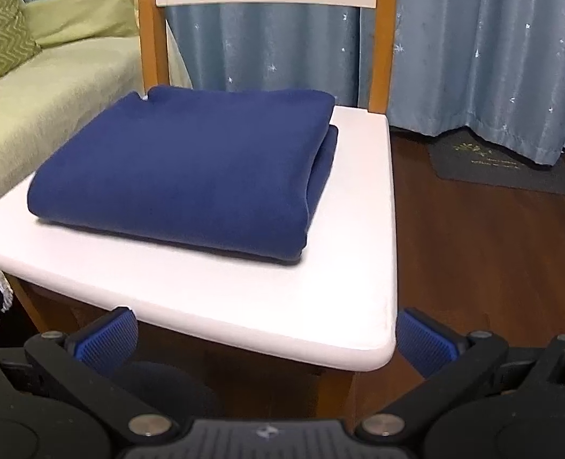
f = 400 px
pixel (128, 178) camera depth - 0.288 m
distance between pixel (128, 178) and pixel (379, 202) - 0.213 m
pixel (482, 25) distance from pixel (381, 291) - 1.182 m
camera range to pixel (381, 291) - 0.268 m
depth order pixel (308, 101) vs pixel (482, 25) - farther - pixel (482, 25)
